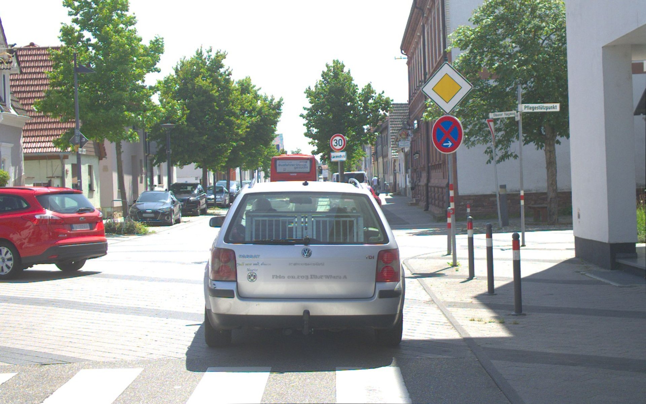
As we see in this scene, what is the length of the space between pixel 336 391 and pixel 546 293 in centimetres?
643

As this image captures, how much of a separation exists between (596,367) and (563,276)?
7.61 m

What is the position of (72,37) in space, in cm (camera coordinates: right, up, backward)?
(-887, 568, -4112)

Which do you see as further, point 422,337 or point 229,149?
point 229,149

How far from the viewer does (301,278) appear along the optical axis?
8.93 metres

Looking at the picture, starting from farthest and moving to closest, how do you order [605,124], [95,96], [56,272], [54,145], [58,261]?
[54,145], [95,96], [56,272], [58,261], [605,124]

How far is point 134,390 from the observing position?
8.28 metres

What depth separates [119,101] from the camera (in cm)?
4064

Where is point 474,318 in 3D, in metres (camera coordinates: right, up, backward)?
(1.59, -1.24, -11.93)

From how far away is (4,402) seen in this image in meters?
7.95

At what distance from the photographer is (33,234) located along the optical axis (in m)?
18.0

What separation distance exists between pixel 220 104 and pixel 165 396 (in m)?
55.7

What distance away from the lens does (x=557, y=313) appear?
12.1 m

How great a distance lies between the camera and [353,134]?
131ft

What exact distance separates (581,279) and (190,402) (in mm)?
8960

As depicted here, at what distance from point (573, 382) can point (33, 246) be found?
1175 centimetres

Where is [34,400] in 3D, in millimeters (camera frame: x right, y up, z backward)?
(-2009, -1406, -8082)

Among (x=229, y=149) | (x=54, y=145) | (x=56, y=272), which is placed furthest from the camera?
(x=229, y=149)

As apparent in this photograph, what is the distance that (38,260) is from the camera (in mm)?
18043

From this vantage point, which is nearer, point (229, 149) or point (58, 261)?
point (58, 261)

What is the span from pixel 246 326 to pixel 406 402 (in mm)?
1763

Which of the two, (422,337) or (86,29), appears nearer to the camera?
(422,337)

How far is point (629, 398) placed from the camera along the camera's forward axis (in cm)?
750
